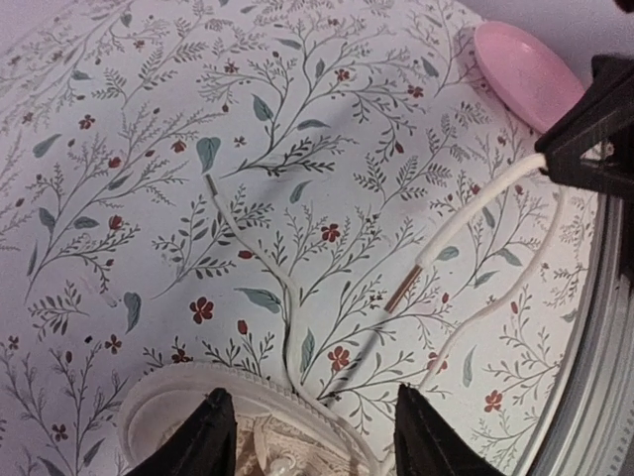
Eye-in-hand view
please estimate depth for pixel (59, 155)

23.0 centimeters

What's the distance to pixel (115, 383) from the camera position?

18.4 centimeters

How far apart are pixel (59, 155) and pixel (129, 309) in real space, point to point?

15.5 centimeters

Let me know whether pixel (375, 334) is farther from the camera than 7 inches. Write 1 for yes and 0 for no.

1

